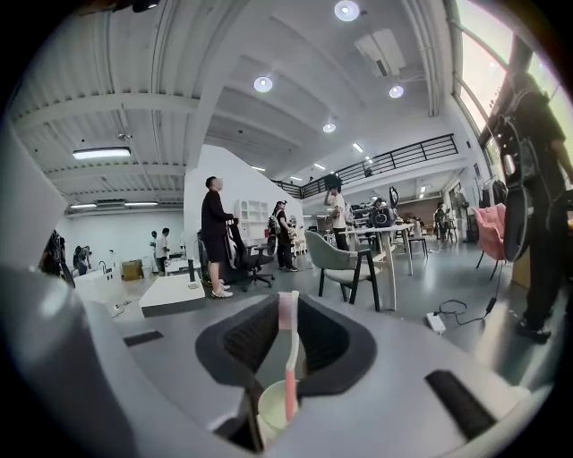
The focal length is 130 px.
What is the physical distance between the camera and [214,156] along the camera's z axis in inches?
130.72

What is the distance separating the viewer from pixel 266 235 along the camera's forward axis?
422.3cm

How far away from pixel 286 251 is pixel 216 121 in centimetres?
635.9

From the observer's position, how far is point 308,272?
2.695 m

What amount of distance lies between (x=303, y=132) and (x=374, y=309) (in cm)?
775.1

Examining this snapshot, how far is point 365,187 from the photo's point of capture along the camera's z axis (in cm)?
513.6

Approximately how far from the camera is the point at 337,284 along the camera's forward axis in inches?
71.50

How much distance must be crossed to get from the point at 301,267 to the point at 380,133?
6145 mm

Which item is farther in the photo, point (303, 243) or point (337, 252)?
point (303, 243)

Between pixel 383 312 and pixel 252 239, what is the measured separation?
3.491m

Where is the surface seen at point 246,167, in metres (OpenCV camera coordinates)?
(-1.414, -2.029, 4.098)

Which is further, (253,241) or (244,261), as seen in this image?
(253,241)

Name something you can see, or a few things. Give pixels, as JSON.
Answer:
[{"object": "pink toothbrush", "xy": [290, 386]}]

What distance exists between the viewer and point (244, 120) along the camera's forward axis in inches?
195.96

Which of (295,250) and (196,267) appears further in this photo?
(295,250)

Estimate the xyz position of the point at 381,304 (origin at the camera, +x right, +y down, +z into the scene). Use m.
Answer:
(0.913, 0.747, 1.093)

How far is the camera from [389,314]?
2.997 ft

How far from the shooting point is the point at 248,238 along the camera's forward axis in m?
3.792
